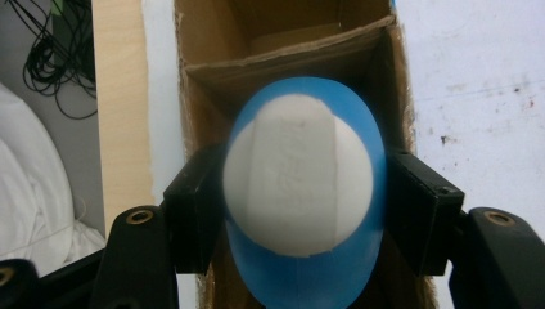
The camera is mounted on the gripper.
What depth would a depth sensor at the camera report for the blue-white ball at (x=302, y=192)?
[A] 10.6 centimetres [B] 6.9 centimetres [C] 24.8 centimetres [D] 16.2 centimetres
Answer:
B
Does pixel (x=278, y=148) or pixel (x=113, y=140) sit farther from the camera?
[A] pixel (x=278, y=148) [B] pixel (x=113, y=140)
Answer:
B
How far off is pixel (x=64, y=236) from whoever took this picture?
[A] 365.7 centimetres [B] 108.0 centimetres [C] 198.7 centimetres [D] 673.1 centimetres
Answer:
B
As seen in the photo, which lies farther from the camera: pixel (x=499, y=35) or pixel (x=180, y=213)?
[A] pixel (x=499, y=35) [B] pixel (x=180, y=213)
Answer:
A
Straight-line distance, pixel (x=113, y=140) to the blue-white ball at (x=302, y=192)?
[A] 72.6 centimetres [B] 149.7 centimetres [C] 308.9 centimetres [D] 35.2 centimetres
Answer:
D
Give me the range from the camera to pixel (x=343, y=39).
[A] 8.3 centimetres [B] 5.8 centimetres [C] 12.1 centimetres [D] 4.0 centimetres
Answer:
C
